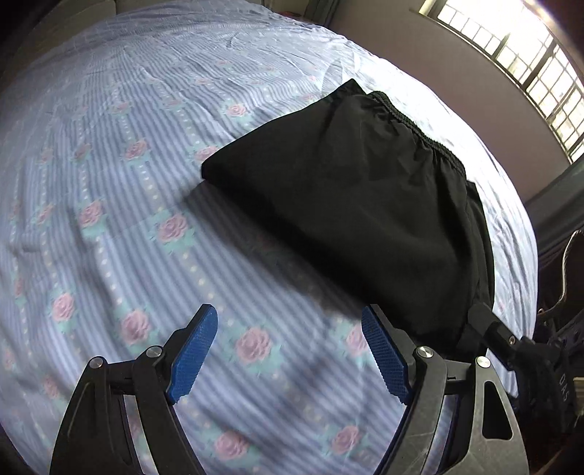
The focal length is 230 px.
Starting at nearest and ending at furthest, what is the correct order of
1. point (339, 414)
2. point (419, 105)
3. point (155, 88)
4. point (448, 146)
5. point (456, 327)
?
point (339, 414)
point (456, 327)
point (155, 88)
point (448, 146)
point (419, 105)

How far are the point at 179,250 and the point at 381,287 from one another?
0.392 ft

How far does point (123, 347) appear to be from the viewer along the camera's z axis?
87mm

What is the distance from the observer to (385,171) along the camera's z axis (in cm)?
16.7

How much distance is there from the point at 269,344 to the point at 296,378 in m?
0.02

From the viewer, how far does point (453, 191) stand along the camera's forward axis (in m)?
0.18

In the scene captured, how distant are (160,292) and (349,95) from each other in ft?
0.88

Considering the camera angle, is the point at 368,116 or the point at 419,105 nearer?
the point at 368,116

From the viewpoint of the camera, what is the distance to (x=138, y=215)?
0.11 meters

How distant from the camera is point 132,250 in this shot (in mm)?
106

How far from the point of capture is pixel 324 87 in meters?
0.23

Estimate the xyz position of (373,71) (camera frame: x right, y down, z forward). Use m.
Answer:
(0.187, -0.389, 0.352)

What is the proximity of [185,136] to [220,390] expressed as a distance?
6.80 inches

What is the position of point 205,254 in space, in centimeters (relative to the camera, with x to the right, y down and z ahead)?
(-4.7, 0.4, 11.9)

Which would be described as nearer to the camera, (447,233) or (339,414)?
(339,414)

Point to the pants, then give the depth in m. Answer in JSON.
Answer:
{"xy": [365, 205], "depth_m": 0.146}

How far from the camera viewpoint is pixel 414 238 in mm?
150

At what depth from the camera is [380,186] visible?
158 millimetres
